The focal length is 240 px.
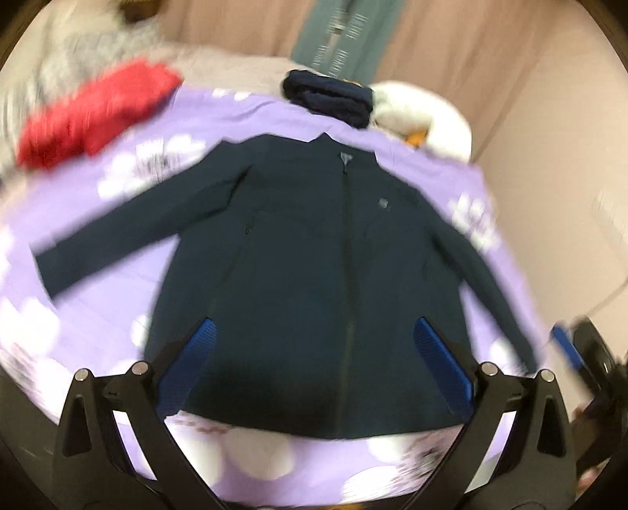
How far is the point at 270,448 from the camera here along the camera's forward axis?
191 mm

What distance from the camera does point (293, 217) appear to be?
16.57 inches

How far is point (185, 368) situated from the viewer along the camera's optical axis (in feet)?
0.252

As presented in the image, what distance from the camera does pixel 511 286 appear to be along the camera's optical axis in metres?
0.499

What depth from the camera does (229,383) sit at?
0.222 metres

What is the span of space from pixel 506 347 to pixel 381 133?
2.379 feet

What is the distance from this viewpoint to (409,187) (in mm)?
606

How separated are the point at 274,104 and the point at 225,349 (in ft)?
2.256

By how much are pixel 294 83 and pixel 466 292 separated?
0.771 meters

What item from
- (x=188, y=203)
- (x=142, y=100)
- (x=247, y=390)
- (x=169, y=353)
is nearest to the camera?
(x=169, y=353)

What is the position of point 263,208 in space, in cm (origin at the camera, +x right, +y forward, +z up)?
(-9.0, 41.3, 7.3)

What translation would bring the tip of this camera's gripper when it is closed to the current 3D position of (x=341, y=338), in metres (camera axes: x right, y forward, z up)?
(0.035, 0.159, -0.077)

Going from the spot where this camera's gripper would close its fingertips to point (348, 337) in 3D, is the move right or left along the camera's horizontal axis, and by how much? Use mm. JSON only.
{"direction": "right", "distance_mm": 44}

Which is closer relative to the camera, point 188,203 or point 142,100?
point 188,203

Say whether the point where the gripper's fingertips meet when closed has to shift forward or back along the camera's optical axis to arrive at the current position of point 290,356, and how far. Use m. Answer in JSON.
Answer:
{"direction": "forward", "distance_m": 0.131}

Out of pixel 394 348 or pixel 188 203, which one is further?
pixel 188 203

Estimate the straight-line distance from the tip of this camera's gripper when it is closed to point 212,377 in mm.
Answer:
176

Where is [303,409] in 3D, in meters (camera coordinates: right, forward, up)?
(-0.012, 0.226, -0.177)

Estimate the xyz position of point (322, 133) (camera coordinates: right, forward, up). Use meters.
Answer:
(0.022, 0.628, 0.331)

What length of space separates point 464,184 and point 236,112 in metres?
0.816

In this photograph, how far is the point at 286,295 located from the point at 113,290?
250 mm

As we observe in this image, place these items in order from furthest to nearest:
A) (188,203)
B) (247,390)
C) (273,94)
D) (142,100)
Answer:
(273,94) > (142,100) > (188,203) > (247,390)

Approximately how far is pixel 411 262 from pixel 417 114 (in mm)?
614

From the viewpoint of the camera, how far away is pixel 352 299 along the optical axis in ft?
1.077

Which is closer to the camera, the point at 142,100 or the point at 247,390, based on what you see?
the point at 247,390

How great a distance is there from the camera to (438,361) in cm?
8.2

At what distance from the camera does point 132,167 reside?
0.400m
